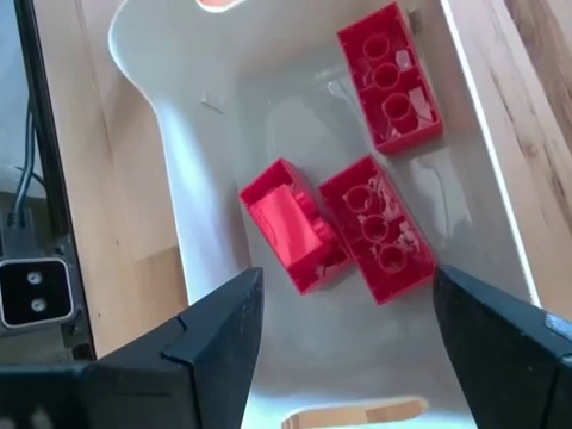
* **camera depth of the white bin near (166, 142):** 0.19 metres
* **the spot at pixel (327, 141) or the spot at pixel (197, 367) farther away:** the spot at pixel (327, 141)
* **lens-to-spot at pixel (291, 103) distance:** 0.23 metres
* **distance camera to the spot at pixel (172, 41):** 0.19 metres
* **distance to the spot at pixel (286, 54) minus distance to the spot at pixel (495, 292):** 0.14 metres
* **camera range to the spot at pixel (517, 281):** 0.11 metres
